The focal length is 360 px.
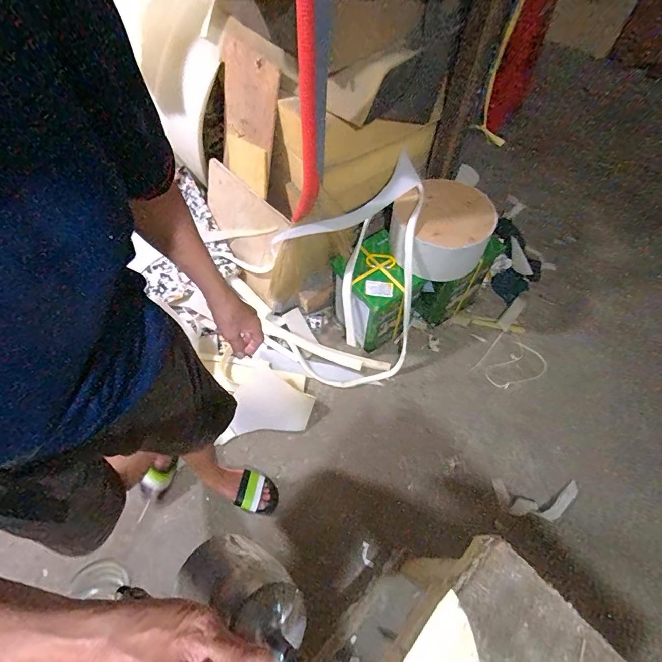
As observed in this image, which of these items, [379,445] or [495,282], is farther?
[495,282]

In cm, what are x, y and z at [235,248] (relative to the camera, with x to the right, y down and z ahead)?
(-34.5, -29.7, 130.8)

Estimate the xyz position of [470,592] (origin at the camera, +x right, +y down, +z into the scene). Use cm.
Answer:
(16.9, 31.7, 44.0)

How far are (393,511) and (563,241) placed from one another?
139.5 cm

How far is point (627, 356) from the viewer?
4.634ft

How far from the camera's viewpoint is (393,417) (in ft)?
4.24

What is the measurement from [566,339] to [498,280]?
357mm

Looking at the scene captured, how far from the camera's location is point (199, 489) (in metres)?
1.15

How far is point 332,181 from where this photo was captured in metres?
1.13

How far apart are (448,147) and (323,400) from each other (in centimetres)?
97.7

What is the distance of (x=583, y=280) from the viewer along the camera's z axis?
1.56m

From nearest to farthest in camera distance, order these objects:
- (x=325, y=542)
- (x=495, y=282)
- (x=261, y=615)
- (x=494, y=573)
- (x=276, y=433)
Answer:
(x=261, y=615) < (x=494, y=573) < (x=325, y=542) < (x=276, y=433) < (x=495, y=282)

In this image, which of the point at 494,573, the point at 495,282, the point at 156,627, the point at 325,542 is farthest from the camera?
the point at 495,282

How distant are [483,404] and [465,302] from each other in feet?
1.30

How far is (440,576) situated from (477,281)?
38.28 inches

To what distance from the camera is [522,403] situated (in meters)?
1.35

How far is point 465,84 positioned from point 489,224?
0.38 m

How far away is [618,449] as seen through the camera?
4.135 feet

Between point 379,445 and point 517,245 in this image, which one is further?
point 517,245

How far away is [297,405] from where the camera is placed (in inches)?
48.14

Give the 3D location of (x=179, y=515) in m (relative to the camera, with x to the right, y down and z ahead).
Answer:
(-0.461, 0.564, 1.108)

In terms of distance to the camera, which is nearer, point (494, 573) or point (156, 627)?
point (156, 627)

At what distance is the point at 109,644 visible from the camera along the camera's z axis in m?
0.23
